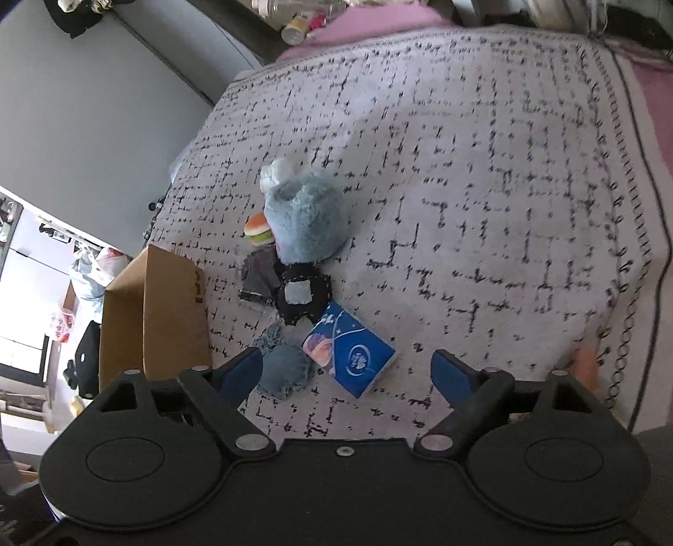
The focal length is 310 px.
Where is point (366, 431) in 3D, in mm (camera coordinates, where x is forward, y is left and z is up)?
(244, -18, -131)

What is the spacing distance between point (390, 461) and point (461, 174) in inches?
10.73

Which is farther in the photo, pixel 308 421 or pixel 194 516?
pixel 308 421

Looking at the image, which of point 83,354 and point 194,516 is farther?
point 83,354

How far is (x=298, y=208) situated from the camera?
0.845ft

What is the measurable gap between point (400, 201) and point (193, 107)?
5.162ft

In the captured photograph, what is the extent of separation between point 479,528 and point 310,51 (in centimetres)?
67.8

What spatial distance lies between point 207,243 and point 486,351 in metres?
0.382

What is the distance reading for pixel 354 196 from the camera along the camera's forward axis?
12.67 inches

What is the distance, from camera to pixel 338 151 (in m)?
0.358

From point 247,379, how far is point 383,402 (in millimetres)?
161

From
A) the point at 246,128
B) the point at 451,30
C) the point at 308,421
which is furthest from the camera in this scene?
the point at 246,128

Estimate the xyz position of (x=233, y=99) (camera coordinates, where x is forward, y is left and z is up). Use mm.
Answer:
(531, 226, 357)

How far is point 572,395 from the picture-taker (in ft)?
0.221

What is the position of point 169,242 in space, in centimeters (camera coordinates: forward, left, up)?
(46.5, 29.4, 5.8)

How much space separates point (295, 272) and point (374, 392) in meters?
0.128

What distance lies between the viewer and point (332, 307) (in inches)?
10.27

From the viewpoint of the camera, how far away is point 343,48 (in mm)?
425

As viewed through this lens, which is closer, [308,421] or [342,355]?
[342,355]

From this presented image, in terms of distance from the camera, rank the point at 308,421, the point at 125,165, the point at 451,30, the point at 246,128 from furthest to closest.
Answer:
the point at 125,165 → the point at 246,128 → the point at 451,30 → the point at 308,421

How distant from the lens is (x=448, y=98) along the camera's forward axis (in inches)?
12.09

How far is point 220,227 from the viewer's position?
0.419 m

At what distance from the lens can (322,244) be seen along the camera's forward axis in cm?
27.2
